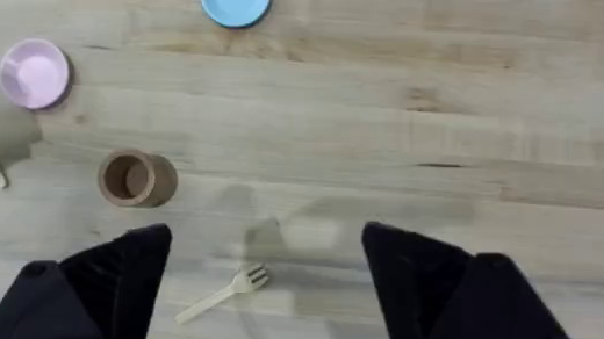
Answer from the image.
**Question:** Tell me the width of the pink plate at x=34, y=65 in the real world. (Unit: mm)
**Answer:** Probably around 79 millimetres.

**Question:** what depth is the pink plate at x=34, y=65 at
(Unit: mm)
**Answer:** I'd estimate 483 millimetres.

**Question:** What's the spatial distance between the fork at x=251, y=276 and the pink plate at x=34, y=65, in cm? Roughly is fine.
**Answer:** Straight line: 34 centimetres.

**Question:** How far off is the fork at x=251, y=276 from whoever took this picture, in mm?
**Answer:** It's roughly 464 millimetres from the lens.

